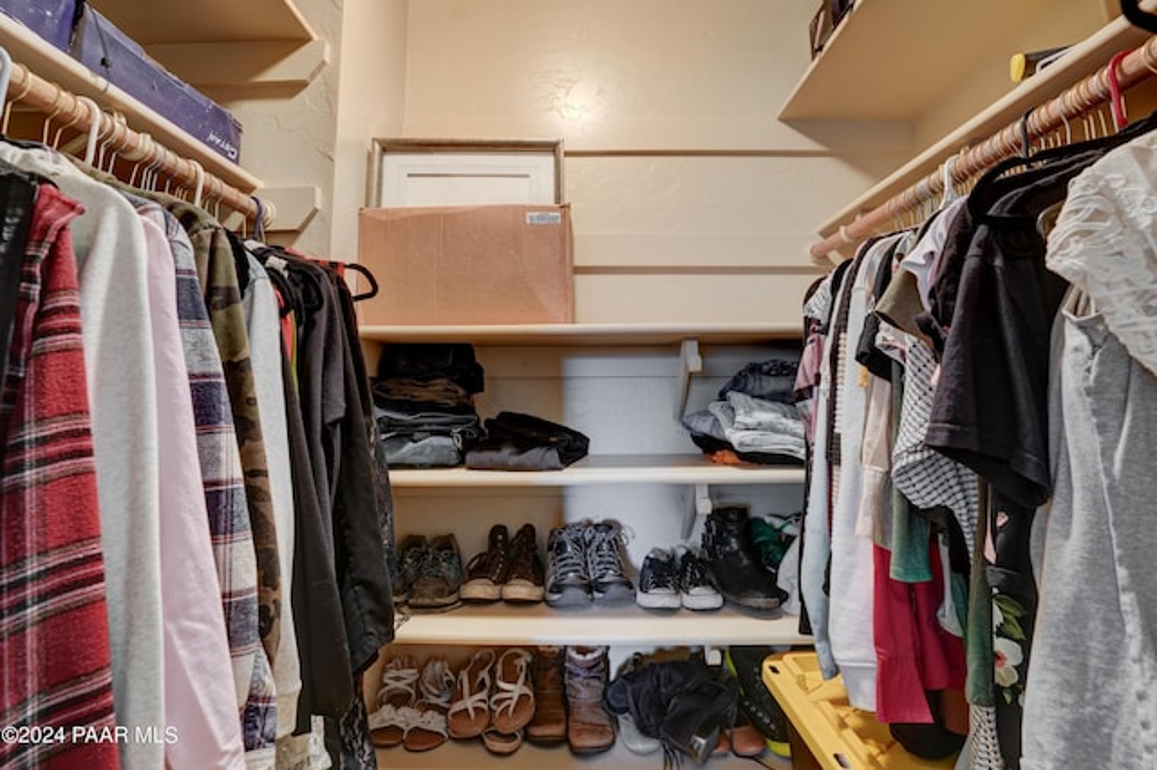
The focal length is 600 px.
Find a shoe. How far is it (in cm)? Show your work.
Location: (588, 700)
Edges: (584, 647), (590, 752)
Size in the image = √((590 − 584)² + (752 − 647)²) = 105 px
Physical size ≈ 27.7 cm
Distance = focal length × physical size / size in the image = 600 × 27.7 / 105 = 158.3 cm
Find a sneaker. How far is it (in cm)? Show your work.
Location: (758, 694)
Edges: (740, 646), (785, 756)
Size in the image = √((785 − 740)² + (756 − 646)²) = 119 px
Physical size ≈ 31.0 cm
Distance = focal length × physical size / size in the image = 600 × 31.0 / 119 = 156.3 cm
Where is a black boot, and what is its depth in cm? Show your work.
Location: (736, 561)
Edges: (713, 510), (760, 608)
Size in the image = √((760 − 713)² + (608 − 510)²) = 109 px
Physical size ≈ 28.5 cm
Distance = focal length × physical size / size in the image = 600 × 28.5 / 109 = 156.9 cm
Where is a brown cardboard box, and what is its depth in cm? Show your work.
Location: (469, 264)
Edges: (358, 261), (572, 266)
Size in the image = √((572 − 358)² + (266 − 261)²) = 214 px
Physical size ≈ 56.2 cm
Distance = focal length × physical size / size in the image = 600 × 56.2 / 214 = 157.6 cm
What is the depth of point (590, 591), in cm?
155.4
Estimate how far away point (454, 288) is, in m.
1.57
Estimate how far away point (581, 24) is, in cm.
200.3
